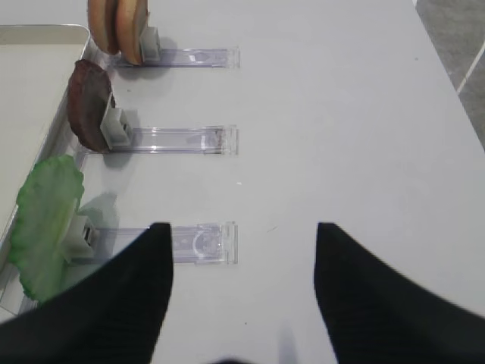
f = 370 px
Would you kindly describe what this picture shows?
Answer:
A white surface holds a green leaf-like piece, a dark brown patty-like piece and lighter brown pieces along the left, with small white blocks and clear strips beside them, and dark blurry gripper fingers at the bottom.
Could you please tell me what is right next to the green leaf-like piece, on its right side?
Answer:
A small white block is right next to the green leaf-like piece.
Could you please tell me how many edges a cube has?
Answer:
Twelve edges
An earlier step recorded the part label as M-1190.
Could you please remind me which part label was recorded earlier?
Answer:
The recorded part label was M-1190.
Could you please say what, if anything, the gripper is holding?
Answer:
The gripper does not appear to be holding anything.
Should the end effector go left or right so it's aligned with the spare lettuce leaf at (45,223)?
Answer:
Left
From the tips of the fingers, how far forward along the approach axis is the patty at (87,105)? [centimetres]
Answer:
21.6 centimetres
